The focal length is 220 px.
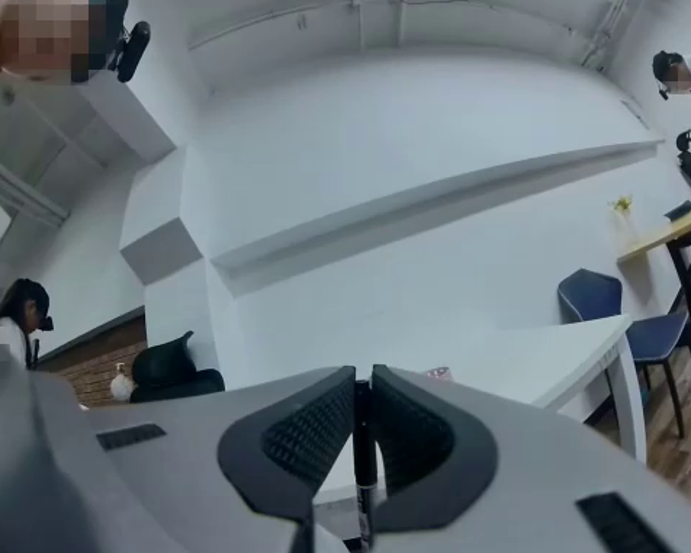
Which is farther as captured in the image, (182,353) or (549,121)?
(549,121)

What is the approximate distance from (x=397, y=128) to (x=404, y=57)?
109.5 centimetres

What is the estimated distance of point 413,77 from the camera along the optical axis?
3.917ft

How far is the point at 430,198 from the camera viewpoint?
3.441 ft

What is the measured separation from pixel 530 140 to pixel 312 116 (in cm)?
138.5

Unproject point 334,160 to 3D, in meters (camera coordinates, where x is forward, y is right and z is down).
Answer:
(1.007, -0.063, -0.576)

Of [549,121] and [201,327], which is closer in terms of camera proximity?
[201,327]

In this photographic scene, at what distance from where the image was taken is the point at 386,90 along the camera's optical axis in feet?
3.81

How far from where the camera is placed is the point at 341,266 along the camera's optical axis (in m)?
1.03

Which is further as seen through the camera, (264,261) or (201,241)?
(264,261)

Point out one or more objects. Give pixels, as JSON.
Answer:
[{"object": "thin marker", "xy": [363, 473]}]

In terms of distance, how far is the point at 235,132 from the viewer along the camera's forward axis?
1186 mm

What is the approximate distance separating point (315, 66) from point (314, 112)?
2.488 feet

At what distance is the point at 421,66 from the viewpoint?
1.24 meters

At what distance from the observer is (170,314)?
85.2cm

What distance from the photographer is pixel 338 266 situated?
102.9 centimetres

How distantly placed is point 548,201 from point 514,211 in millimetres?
320

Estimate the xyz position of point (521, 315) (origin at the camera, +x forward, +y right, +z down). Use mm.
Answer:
(853, 834, 203)
